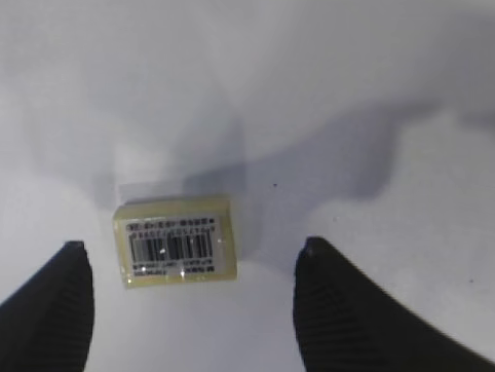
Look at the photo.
Gripper aimed at the small yellowish eraser, within 20 mm?
Answer: yes
Determine the axial distance between the fingertips and the small yellowish eraser. Answer in millimetres. A rough figure will do. Reply in plain English.
Answer: In the gripper's forward direction, the gap from the tips to the small yellowish eraser measures 17 mm.
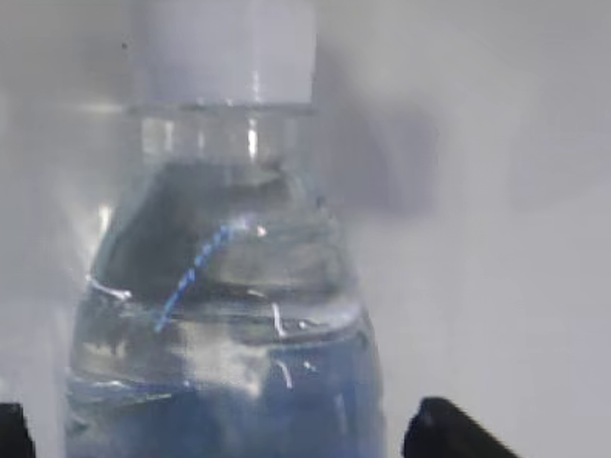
Gripper aimed at the white cap, within 30 mm?
Answer: no
Determine the axial distance between the fingertips and the white cap. Answer in millimetres. A rough figure will do. Reply in plain English.
Answer: In the gripper's forward direction, the gap from the tips to the white cap measures 64 mm.
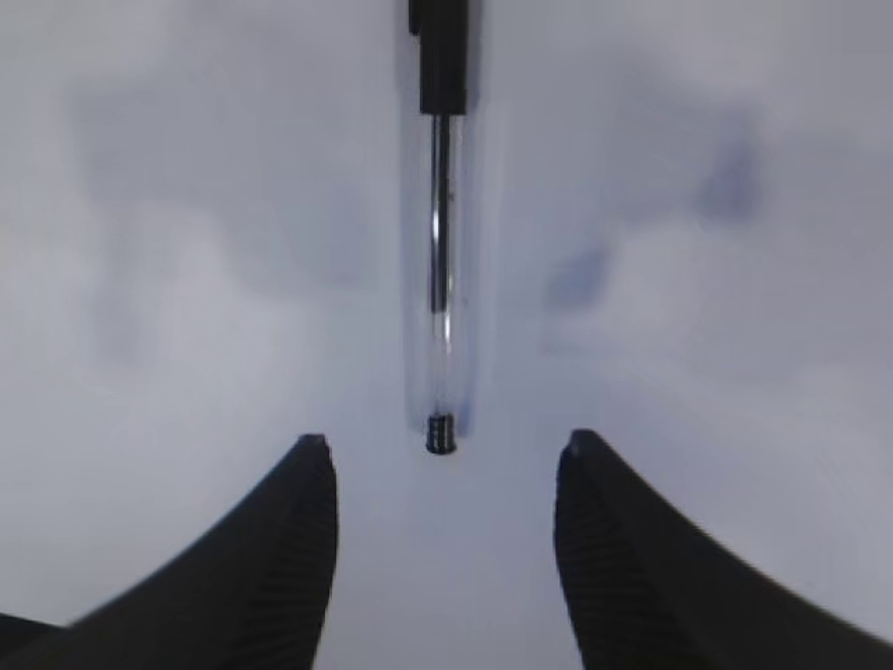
Determine the axial distance between the fingertips and the pen. Answer in millimetres. A rough figure will do. Reply in plain English.
Answer: In the gripper's forward direction, the gap from the tips to the pen measures 61 mm.
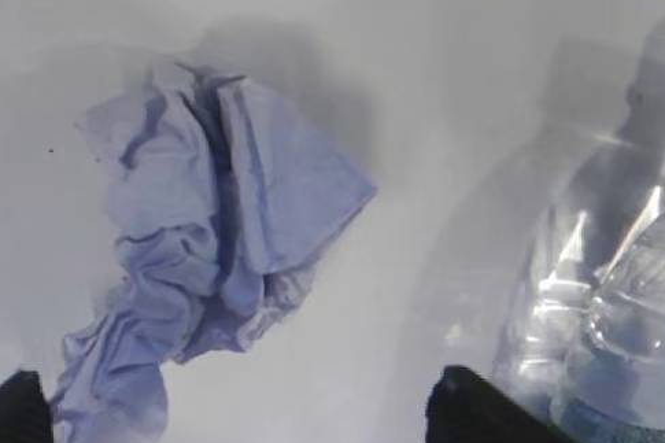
Determine the axial distance between the fingertips and the pale-blue waste paper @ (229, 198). Answer in millimetres. A rough figure will do. Reply in plain English.
Answer: In the gripper's forward direction, the gap from the tips to the pale-blue waste paper measures 36 mm.
